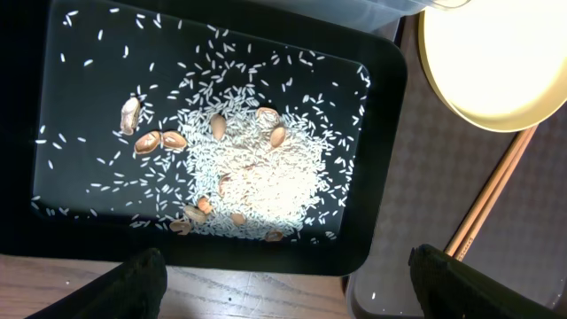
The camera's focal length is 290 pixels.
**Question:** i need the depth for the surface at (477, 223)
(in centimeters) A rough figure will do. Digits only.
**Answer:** 30

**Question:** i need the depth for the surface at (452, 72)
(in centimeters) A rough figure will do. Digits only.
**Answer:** 26

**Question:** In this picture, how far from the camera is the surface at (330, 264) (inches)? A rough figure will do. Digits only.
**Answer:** 10

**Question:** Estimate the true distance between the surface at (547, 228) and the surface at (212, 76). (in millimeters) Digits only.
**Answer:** 391

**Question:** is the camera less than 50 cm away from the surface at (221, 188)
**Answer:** yep

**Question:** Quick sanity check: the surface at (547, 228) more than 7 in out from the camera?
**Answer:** yep

